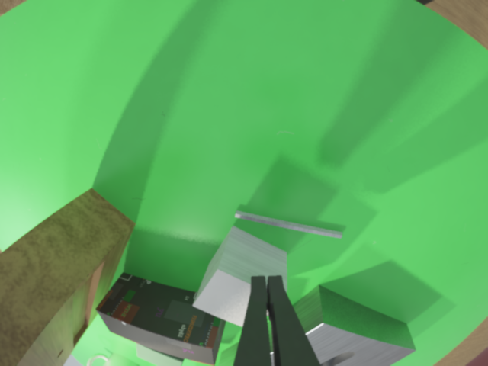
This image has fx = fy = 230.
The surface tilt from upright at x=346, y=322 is 0 degrees.
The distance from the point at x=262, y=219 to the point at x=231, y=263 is 0.04 m.
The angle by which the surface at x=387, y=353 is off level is 0 degrees.
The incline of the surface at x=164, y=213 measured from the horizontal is 0 degrees.
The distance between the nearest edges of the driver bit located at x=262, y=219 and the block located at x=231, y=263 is 0.01 m.
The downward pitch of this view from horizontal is 66 degrees.
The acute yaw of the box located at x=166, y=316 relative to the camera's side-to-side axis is 3 degrees.
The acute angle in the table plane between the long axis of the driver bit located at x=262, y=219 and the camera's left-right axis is 10 degrees.
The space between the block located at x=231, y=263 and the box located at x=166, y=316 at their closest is 0.03 m.
